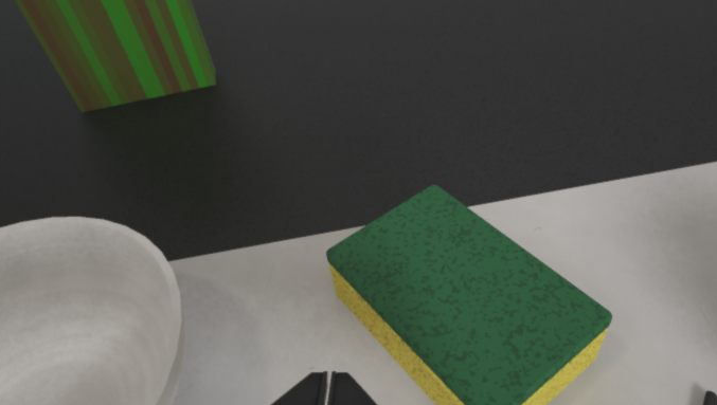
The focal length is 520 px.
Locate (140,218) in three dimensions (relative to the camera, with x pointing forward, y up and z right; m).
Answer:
(1.479, -0.045, -0.608)

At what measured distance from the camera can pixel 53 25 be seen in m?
1.705

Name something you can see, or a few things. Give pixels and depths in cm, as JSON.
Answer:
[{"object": "bowl", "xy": [49, 349], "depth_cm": 22.8}, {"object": "sponge", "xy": [467, 313], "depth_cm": 18.6}]

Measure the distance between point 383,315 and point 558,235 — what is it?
106mm

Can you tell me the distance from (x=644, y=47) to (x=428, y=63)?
0.749 metres

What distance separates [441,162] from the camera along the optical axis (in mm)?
1500

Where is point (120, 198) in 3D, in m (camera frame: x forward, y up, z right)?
(1.552, 0.011, -0.695)

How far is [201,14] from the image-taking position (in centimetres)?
241.9

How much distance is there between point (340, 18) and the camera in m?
2.232

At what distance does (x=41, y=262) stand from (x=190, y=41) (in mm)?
1754

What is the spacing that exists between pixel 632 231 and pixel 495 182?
3.934 feet

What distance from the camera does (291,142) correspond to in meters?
1.651

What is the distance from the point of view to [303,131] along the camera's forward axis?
1.684m

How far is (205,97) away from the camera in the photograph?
1.899m

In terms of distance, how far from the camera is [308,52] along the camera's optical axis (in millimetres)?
2053
